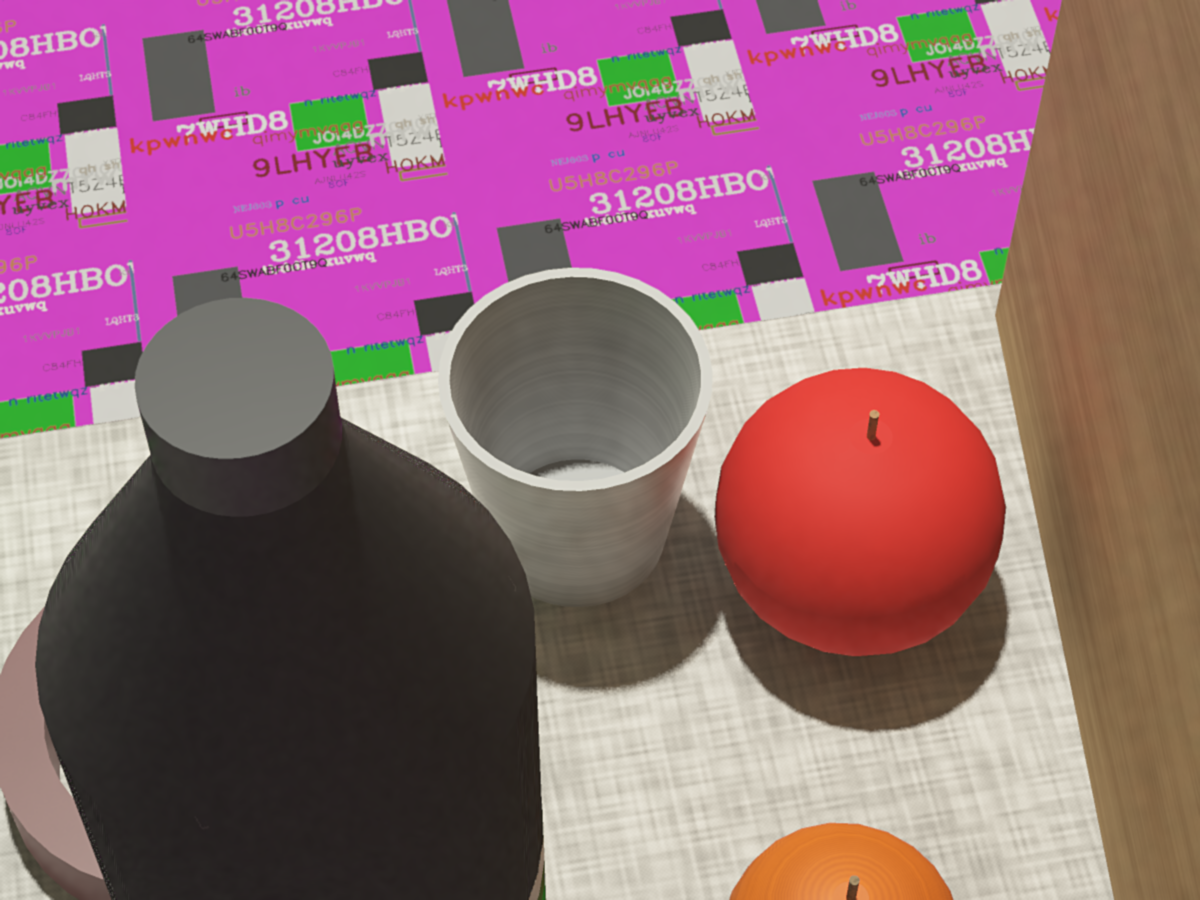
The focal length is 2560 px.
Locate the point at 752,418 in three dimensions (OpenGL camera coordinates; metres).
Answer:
(0.041, 0.009, -0.695)

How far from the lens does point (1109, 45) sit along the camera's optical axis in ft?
2.05

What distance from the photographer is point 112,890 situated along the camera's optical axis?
1.577 feet

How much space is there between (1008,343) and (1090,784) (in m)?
0.14

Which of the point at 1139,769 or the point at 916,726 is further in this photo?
the point at 916,726

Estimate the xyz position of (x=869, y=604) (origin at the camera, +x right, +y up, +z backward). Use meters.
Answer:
(0.070, -0.040, -0.669)

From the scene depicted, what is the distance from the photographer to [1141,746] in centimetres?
63.6

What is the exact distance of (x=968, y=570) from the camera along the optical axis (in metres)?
0.68

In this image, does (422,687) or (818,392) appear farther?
(818,392)

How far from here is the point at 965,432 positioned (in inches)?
26.85

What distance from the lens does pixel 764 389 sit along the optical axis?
2.520 feet

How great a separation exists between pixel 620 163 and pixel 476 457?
977 mm

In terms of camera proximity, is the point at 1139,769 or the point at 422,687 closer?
the point at 422,687

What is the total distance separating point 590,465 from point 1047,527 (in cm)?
13.2

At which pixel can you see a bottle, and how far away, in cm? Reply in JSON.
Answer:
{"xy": [291, 647], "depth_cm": 40.8}

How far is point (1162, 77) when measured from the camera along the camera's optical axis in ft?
1.90

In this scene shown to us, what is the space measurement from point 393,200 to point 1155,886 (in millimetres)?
1043

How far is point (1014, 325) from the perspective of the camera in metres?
0.76
